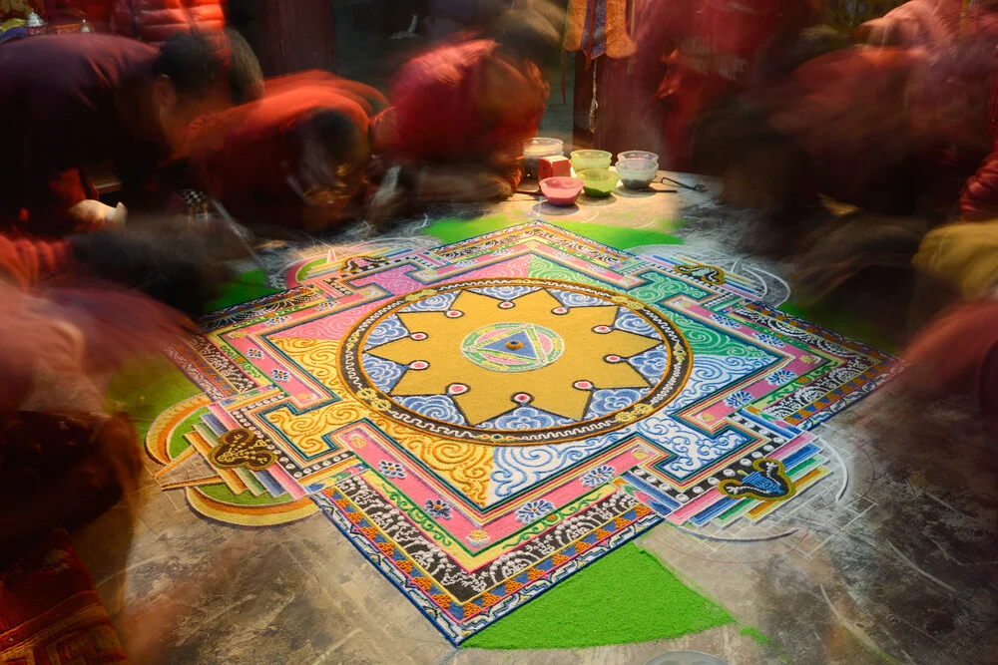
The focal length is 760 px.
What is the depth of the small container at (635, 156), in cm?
512.9
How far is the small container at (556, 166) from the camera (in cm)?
503.1
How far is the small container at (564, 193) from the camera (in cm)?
480.1
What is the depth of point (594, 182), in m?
4.926
